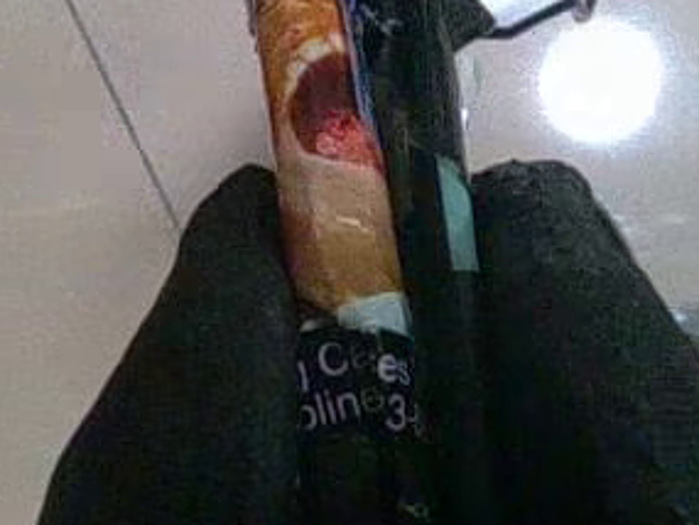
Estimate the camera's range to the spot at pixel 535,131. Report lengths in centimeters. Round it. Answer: Roughly 60 cm.
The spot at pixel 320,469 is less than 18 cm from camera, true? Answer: yes
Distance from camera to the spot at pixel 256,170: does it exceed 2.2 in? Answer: yes
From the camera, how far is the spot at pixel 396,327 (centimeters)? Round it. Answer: It's about 8 cm away.
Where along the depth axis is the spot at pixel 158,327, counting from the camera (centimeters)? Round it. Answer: It's roughly 7 cm from the lens.
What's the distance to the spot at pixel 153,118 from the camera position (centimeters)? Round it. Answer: Depth: 63 cm.
